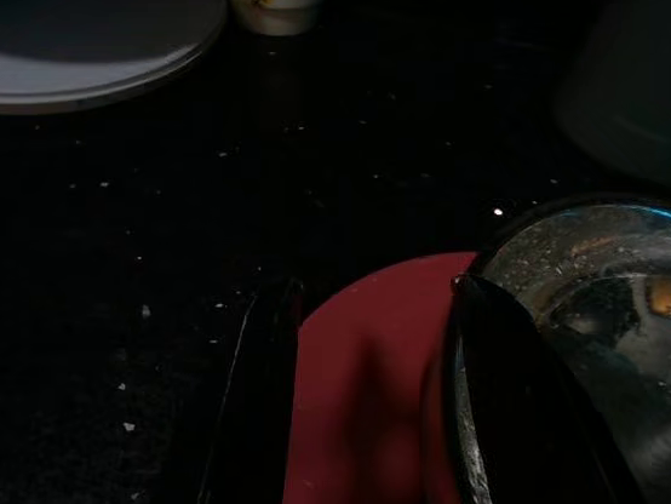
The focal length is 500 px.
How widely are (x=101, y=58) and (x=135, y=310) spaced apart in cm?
17.2

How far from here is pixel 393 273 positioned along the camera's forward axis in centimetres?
22.7

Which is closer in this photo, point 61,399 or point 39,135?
point 61,399

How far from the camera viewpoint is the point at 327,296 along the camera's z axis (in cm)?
23.0

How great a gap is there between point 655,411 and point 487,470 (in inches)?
3.86

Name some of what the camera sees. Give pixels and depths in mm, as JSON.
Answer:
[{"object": "bowl", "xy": [608, 347], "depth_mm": 155}, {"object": "red plate", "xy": [361, 395], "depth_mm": 188}]

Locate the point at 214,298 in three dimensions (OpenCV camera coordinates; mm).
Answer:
(-55, 21, 224)

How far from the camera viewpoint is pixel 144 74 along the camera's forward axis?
292mm

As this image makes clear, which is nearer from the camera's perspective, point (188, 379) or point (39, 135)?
point (188, 379)

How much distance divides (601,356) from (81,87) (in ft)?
0.946

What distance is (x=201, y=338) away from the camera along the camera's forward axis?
211 mm

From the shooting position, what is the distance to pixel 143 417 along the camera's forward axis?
0.188 m

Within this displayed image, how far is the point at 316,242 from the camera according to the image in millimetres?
250

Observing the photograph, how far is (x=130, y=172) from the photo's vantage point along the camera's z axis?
26.4 centimetres

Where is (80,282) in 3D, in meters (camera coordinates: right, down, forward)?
(-0.113, 0.014, 0.219)

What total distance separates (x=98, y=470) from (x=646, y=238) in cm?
20.5

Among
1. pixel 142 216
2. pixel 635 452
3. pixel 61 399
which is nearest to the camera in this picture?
pixel 635 452

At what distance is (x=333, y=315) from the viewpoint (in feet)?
0.689
